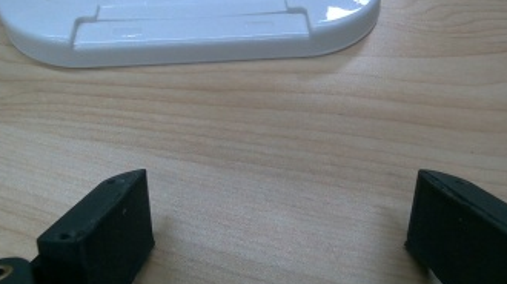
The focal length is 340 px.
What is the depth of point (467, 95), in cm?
13.0
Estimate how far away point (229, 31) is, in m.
0.133
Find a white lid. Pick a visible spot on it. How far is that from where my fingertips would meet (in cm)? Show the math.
Where the fingertips would meet: pixel (278, 188), depth ≈ 11.2 cm
White lid: pixel (80, 26), depth ≈ 13.3 cm
Ahead = object depth - fingertip depth = 13.3 - 11.2 = 2.1 cm
Right of the fingertips ≈ -7.8 cm
Down from the fingertips ≈ -6.3 cm
Total distance = √(ahead² + right² + down²) = √(2.1² + (-7.8)² + (-6.3)²) = 10.2 cm
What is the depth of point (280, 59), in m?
0.139
